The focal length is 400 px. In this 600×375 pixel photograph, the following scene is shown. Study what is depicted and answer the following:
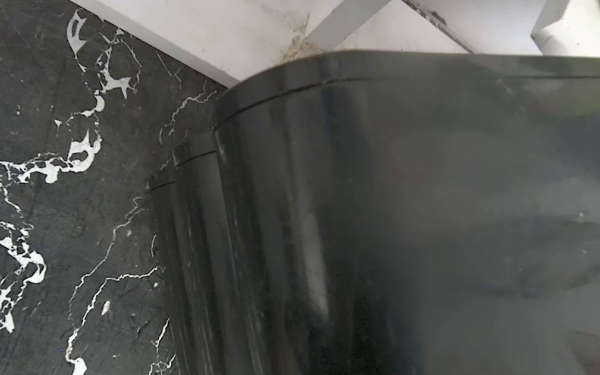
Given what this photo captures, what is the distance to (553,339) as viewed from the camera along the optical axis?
0.142 meters

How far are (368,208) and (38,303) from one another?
20.7cm

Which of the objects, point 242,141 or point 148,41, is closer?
point 242,141

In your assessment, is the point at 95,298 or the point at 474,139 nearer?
the point at 474,139

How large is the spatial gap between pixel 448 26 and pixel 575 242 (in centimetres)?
36.1

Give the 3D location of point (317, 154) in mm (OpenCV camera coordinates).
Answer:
(4, -9, 116)

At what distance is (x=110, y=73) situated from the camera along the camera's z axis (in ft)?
0.851

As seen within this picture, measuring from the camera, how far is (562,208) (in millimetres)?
155

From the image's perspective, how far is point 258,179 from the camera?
0.121 m

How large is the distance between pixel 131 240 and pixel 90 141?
0.065 m

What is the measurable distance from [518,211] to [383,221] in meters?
0.055

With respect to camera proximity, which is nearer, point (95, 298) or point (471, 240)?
point (471, 240)

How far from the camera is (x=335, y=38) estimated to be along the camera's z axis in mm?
326

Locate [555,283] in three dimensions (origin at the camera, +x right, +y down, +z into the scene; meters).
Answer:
(0.086, 0.032, 0.147)

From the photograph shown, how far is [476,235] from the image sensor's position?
0.130 metres

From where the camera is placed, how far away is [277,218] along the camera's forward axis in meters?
0.118

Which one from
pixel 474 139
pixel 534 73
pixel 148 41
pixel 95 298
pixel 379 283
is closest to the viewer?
pixel 379 283

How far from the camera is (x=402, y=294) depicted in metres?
0.113

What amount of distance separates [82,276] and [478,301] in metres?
0.214

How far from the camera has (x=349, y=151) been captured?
116 mm

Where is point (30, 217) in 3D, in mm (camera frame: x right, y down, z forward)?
(-161, 17, 219)

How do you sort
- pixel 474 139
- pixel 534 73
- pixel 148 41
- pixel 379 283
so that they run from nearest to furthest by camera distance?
pixel 379 283, pixel 474 139, pixel 534 73, pixel 148 41
